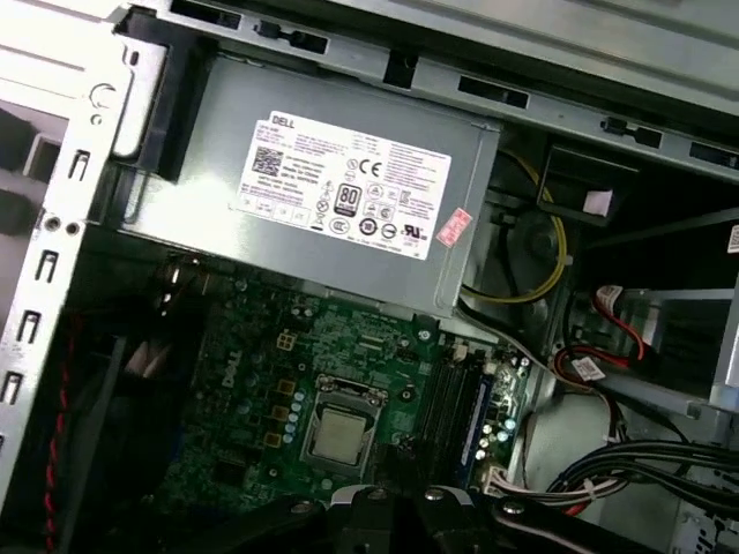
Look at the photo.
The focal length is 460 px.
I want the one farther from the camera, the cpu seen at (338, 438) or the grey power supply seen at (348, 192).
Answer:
cpu
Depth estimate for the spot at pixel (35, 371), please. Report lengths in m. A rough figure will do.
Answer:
0.16
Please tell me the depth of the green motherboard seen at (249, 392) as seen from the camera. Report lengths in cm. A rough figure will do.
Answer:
31
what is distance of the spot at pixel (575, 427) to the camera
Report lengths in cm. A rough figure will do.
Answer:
32
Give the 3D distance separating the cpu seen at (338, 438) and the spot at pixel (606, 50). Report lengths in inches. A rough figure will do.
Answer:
10
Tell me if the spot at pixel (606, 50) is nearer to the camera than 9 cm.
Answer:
no
